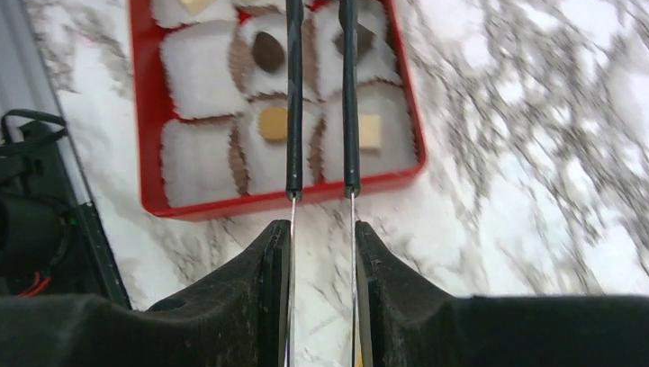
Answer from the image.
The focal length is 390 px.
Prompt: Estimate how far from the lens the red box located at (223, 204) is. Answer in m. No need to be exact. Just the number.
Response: 0.27

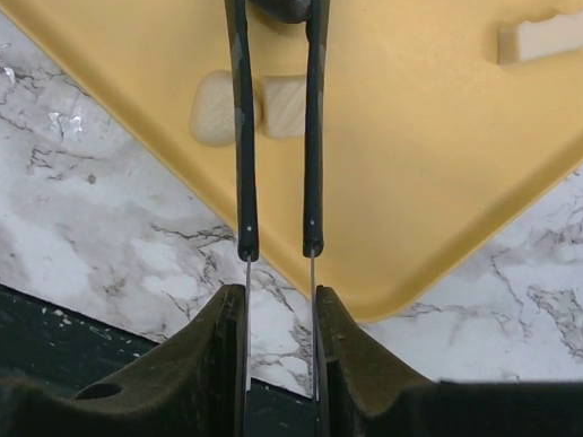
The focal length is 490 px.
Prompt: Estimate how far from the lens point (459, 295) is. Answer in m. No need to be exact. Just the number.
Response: 0.27

